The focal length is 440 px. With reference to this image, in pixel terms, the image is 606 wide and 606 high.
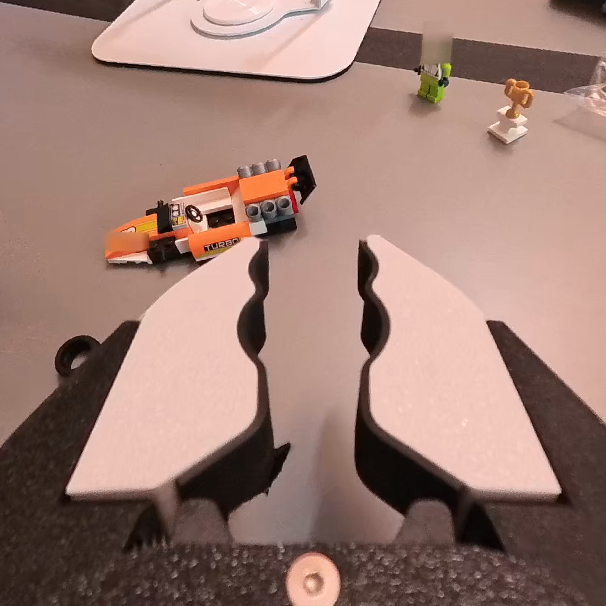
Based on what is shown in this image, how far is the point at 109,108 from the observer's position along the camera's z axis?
32.5 centimetres

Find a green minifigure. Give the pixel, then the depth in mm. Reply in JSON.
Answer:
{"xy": [432, 83], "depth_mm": 274}

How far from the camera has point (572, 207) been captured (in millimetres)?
229

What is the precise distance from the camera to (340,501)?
0.17 meters

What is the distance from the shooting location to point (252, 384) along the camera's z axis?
0.265 feet

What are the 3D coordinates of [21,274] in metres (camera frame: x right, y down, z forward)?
(-0.158, -0.017, 0.252)

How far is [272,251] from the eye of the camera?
239mm

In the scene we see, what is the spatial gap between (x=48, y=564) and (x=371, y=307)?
7.1 centimetres

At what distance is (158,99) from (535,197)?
26.7 cm

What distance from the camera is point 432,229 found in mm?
234

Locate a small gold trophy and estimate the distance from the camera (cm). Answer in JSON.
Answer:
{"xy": [513, 111], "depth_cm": 24.8}

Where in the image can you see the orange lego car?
(208, 217)

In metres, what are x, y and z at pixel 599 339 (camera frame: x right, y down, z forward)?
(0.130, 0.015, 0.193)

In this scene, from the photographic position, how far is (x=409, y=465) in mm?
69

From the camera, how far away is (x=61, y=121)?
0.32 meters

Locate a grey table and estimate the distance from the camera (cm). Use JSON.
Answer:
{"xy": [586, 315], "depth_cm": 19.9}

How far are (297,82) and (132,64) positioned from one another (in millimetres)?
145
